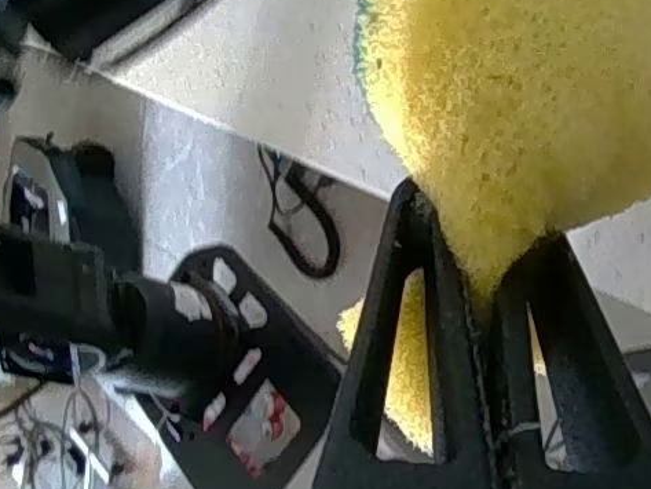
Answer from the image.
> Depth reading at pixel (81,278)? Use inches.
24.4
> Depth reading at pixel (357,212)? Use inches.
75.8
> Depth reading at pixel (70,7)? Use inches.
15.4
> Depth reading at pixel (355,283)? Use inches.
75.3
> Depth reading at pixel (614,269)? Use inches.
17.3
> Depth reading at pixel (248,397)? Use inches.
27.8
